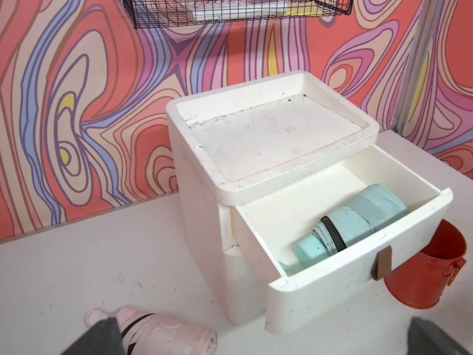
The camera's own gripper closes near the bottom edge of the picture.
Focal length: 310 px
The drawer at <273, 221> is located 32.3 centimeters from the end effector's fingertips.
